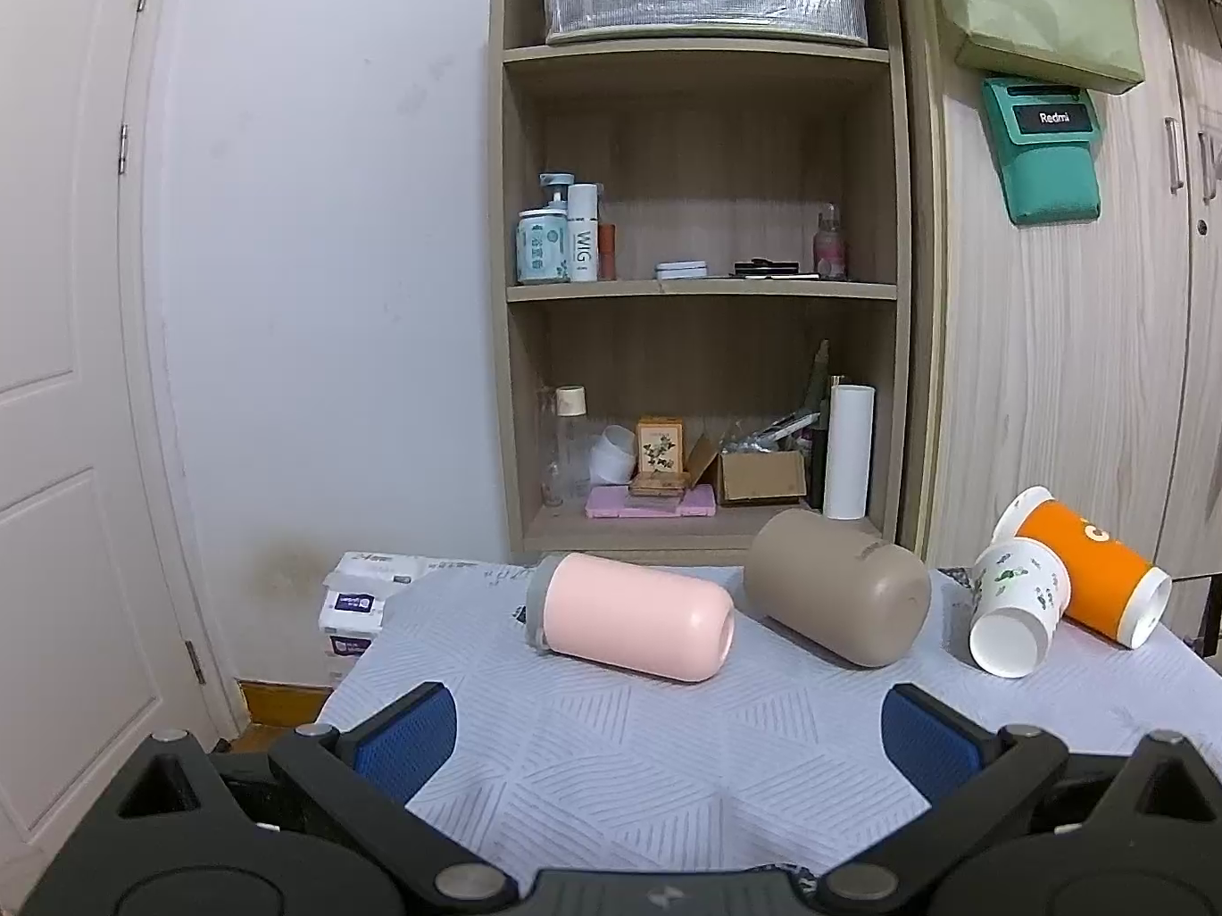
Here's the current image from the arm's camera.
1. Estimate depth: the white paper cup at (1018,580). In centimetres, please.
37.5 cm
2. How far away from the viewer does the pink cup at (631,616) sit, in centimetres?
37.4 cm
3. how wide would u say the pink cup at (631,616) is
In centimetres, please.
6.0 cm
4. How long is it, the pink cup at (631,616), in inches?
4.8 in
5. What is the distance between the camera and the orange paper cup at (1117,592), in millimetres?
384 mm
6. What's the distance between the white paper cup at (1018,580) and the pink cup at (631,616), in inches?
9.5 in
